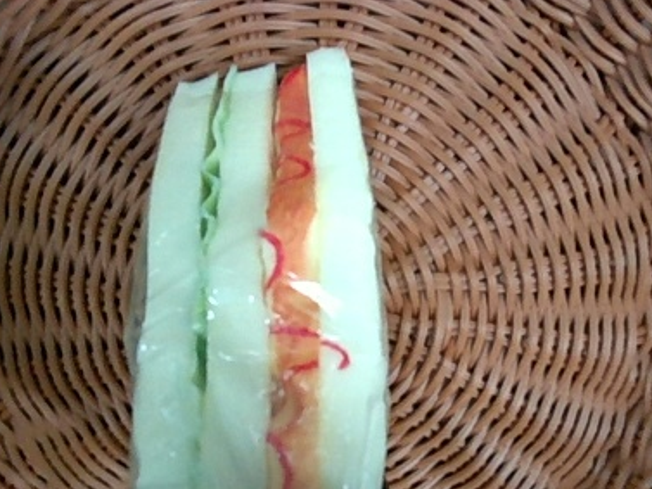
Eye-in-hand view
1. Give the depth of the basket @ 639,263 relative to the camera. [centimeters] Format: JSON
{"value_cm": 19.7}
